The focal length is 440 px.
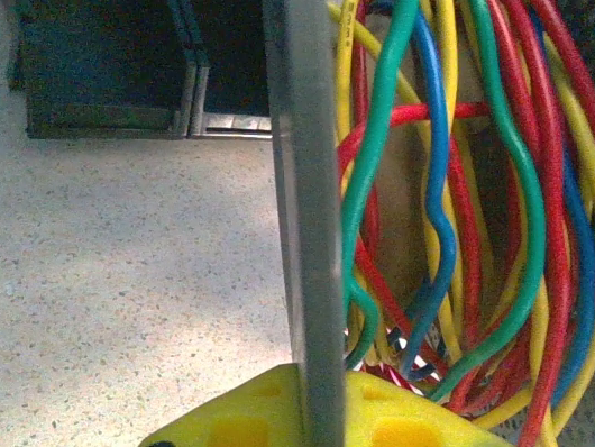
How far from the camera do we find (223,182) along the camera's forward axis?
1.434 feet

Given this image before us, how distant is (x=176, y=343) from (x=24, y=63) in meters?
0.23

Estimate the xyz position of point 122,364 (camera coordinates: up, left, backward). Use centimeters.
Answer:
(-10.4, 12.9, -32.5)

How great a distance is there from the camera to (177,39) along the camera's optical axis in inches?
14.54

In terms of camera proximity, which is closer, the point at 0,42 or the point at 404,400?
the point at 404,400

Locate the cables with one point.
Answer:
(488,249)

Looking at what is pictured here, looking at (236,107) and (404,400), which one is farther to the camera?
(236,107)

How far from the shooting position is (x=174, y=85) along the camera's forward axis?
1.314ft

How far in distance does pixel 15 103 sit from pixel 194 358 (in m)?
0.24

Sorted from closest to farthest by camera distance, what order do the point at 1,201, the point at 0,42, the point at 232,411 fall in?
the point at 232,411 < the point at 1,201 < the point at 0,42

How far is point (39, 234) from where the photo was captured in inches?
12.77

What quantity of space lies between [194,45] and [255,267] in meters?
0.20

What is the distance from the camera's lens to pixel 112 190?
36.8cm

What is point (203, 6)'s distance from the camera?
0.47 meters

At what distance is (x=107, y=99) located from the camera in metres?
0.39

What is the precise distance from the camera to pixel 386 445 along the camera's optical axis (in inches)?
2.43

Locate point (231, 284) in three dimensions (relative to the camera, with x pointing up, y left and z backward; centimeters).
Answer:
(-5.6, 5.9, -40.1)

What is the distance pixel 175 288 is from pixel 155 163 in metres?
0.12
